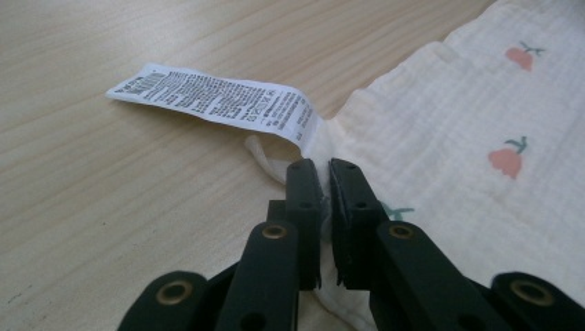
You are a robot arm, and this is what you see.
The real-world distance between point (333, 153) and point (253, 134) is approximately 3.2 centimetres.
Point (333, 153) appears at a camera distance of 11.2 centimetres.
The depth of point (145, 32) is 15.5 centimetres.
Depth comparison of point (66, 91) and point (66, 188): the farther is point (66, 91).
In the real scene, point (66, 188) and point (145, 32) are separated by 9.1 centimetres, point to point.
